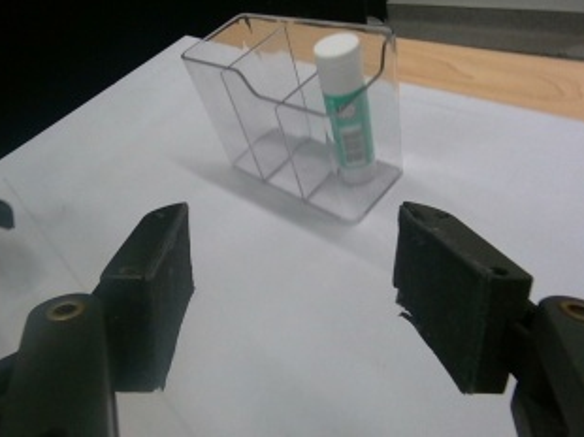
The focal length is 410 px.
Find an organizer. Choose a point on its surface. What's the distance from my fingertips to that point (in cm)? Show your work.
Where the fingertips would meet: at (289, 234), depth ≈ 11.2 cm
Organizer: at (274, 127), depth ≈ 24.5 cm
Ahead = object depth - fingertip depth = 24.5 - 11.2 = 13.3 cm
Right of the fingertips ≈ 0.1 cm
Down from the fingertips ≈ -5.6 cm
Distance = √(ahead² + right² + down²) = √(13.3² + 0.1² + (-5.6)²) = 14.4 cm
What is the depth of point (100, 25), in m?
0.807
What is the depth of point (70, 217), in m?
0.359
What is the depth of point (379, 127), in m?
0.232
